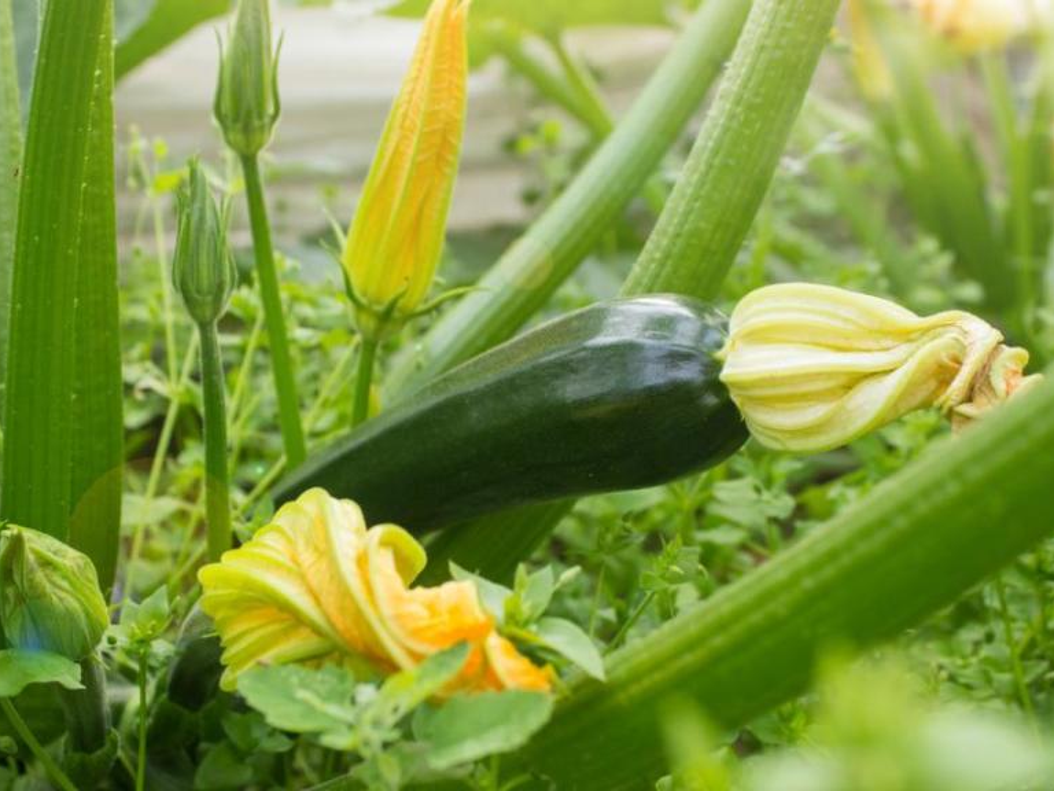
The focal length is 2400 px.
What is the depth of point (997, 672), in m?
0.871
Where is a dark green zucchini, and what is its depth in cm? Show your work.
Pixel: (544, 420)
Opposite edges: (276, 499), (717, 367)
Span in the image = sqrt((717 - 276)**2 + (499 - 367)**2) = 460 px
True span ~ 15.7 cm
Depth = focal length * true span / span in the image = 2400 * 15.7 / 460 = 81.9 cm
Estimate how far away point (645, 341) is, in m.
0.802
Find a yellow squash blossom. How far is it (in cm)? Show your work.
Pixel: (349, 602)
Opposite edges: (206, 566), (549, 670)
Span in the image = sqrt((549 - 206)**2 + (670 - 566)**2) = 358 px
True span ~ 10.8 cm
Depth = focal length * true span / span in the image = 2400 * 10.8 / 358 = 72.4 cm
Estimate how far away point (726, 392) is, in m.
0.794
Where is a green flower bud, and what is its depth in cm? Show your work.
Pixel: (202, 250)
Opposite edges: (196, 162), (207, 323)
Span in the image = sqrt((207 - 196)**2 + (323 - 162)**2) = 161 px
True span ~ 5.5 cm
Depth = focal length * true span / span in the image = 2400 * 5.5 / 161 = 82.0 cm
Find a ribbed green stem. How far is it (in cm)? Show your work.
Pixel: (273, 315)
Opposite edges: (249, 155), (295, 466)
Span in the image = sqrt((295 - 249)**2 + (466 - 155)**2) = 314 px
True span ~ 11.7 cm
Depth = focal length * true span / span in the image = 2400 * 11.7 / 314 = 89.4 cm
